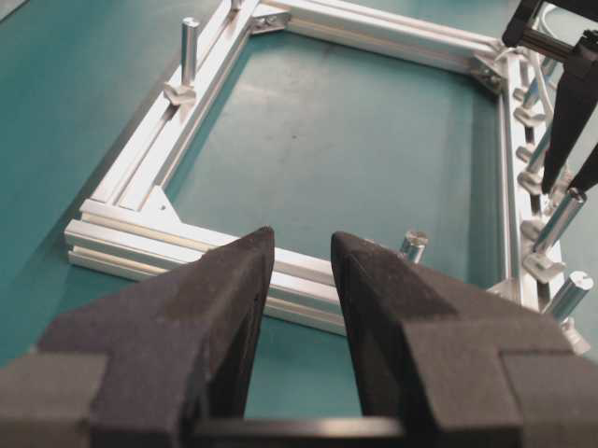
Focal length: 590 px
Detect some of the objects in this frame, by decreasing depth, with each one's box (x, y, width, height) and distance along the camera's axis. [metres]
1. silver metal peg: [522, 58, 36, 51], 0.464 m
2. silver metal peg: [526, 123, 26, 51], 0.430 m
3. silver metal peg: [181, 17, 19, 70], 0.421 m
4. silver aluminum frame: [64, 0, 500, 334], 0.360 m
5. silver metal peg: [533, 189, 54, 65], 0.347 m
6. silver metal peg: [400, 231, 29, 32], 0.301 m
7. silver metal peg: [544, 272, 49, 50], 0.299 m

